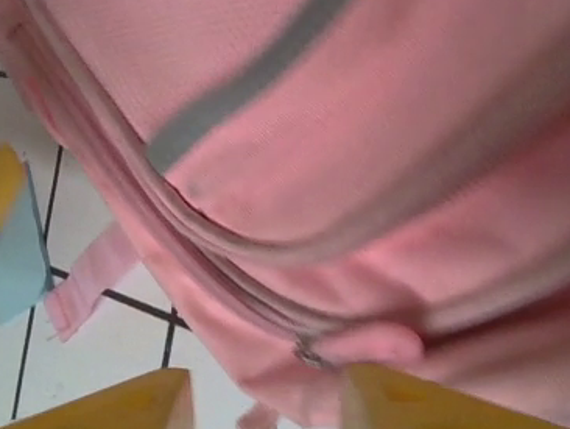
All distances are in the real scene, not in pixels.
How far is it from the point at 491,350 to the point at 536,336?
1.0 centimetres

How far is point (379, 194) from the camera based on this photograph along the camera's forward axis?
0.465 feet

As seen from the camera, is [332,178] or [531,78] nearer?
[531,78]

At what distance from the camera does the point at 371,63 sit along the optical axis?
13.4cm

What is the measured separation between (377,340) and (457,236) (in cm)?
3.3

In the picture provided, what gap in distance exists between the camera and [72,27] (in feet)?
0.55

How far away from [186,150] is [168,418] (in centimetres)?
9.3

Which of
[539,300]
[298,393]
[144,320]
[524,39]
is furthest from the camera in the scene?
[144,320]

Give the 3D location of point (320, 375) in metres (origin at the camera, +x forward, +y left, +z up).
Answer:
(0.172, -0.009, -0.044)

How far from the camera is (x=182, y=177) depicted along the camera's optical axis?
0.16 metres

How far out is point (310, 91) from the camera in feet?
0.46

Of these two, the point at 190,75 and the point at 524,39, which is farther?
the point at 190,75

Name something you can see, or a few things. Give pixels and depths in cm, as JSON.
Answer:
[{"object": "bag", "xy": [377, 25], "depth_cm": 13.0}]

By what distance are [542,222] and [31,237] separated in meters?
0.27

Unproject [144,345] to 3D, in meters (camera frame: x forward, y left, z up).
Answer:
(0.277, 0.063, -0.058)

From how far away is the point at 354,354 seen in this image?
15.9 cm

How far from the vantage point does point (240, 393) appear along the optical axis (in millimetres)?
246

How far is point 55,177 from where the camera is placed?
1.053 feet
